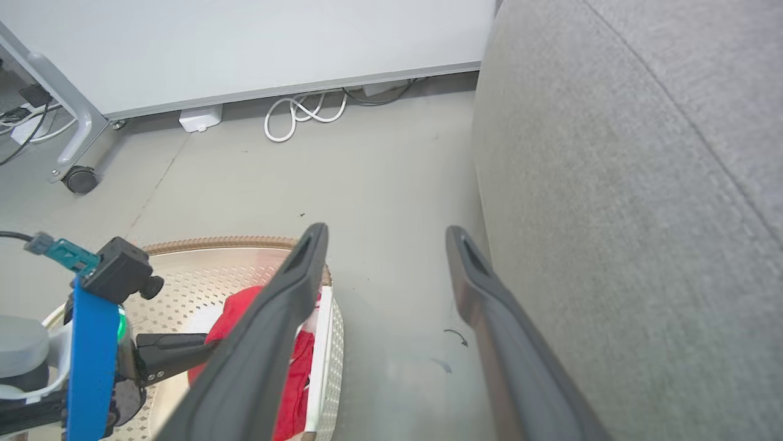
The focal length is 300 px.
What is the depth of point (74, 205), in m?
0.637
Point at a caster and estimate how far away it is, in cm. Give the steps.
Position in the image: (79, 179)
Edges: (70, 190), (92, 168)
Span in pixels = √((92 - 70)² + (190 - 168)²) = 31 px
Physical span ≈ 6.6 cm
Depth = focal length · physical span / span in pixels = 300 · 6.6 / 31 = 63.9 cm
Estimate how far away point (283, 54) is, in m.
0.597
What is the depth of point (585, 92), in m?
0.159
